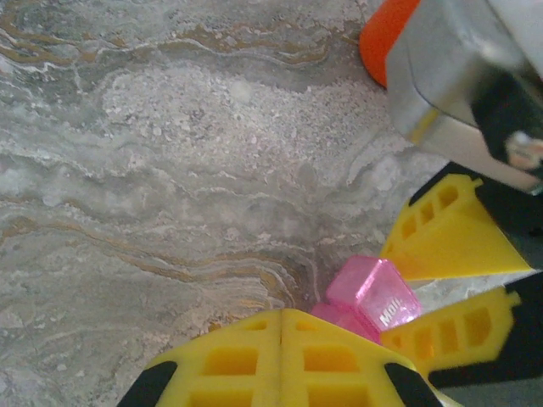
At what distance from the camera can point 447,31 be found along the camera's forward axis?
0.200 feet

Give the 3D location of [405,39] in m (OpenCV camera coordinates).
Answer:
(0.031, -0.040, 0.080)

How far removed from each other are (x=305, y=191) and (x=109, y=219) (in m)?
0.091

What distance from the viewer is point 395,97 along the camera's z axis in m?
0.072

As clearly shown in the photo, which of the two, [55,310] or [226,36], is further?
[226,36]

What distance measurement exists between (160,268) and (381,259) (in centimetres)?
9.6

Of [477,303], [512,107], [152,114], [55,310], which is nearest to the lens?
[512,107]

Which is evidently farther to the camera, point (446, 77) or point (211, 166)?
point (211, 166)

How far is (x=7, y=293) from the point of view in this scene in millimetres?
120

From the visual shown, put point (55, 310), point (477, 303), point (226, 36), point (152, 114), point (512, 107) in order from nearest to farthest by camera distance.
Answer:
point (512, 107) < point (477, 303) < point (55, 310) < point (152, 114) < point (226, 36)

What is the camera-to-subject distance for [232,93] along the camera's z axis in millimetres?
169

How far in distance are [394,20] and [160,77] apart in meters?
0.124

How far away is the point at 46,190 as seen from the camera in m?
0.131

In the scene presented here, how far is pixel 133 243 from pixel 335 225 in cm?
9.7

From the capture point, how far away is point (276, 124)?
173 mm

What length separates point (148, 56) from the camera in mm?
158

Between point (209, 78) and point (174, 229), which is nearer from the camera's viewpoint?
point (174, 229)

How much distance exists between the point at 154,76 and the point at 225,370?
0.137 m

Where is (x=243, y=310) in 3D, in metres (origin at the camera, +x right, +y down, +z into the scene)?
(-0.014, 0.048, 0.148)

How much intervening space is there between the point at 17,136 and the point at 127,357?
3.87 inches

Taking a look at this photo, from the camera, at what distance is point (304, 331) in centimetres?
7.5

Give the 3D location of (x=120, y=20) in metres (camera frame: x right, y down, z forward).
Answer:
(-0.074, -0.087, 0.157)

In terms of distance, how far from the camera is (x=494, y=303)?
0.313 feet
